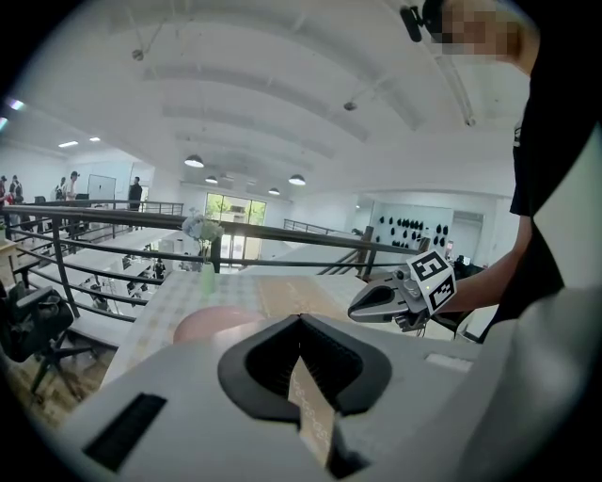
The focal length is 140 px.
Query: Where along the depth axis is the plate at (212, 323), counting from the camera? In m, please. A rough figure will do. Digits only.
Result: 0.3
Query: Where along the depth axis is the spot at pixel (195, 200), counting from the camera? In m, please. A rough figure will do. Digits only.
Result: 5.0
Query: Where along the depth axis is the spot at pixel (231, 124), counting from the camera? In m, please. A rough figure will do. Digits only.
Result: 2.9
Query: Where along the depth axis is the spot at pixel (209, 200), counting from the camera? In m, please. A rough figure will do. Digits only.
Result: 5.3
